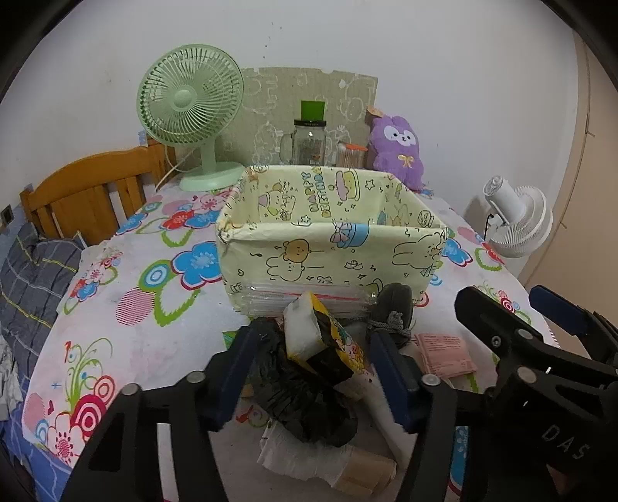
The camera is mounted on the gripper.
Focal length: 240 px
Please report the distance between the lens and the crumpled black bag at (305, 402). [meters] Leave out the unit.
0.118
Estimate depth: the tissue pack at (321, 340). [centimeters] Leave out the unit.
12.3
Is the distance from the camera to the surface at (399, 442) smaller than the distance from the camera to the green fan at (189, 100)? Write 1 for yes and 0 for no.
1
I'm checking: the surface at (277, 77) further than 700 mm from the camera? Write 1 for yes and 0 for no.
0
